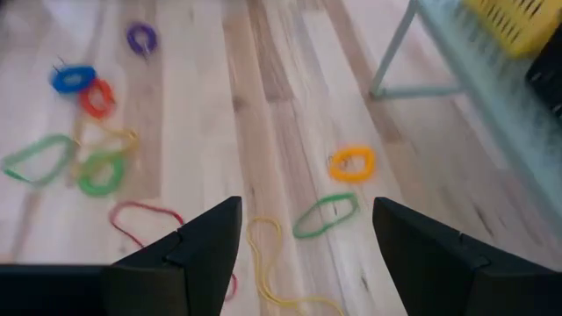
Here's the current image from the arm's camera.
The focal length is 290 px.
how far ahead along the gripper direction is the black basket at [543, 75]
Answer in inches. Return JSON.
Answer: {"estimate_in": 4.7}
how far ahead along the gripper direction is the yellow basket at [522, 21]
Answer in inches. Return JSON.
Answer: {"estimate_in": 5.9}
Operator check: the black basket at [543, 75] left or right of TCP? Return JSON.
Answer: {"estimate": "right"}
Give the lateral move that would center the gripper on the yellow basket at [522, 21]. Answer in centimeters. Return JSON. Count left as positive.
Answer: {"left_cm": -17.6}
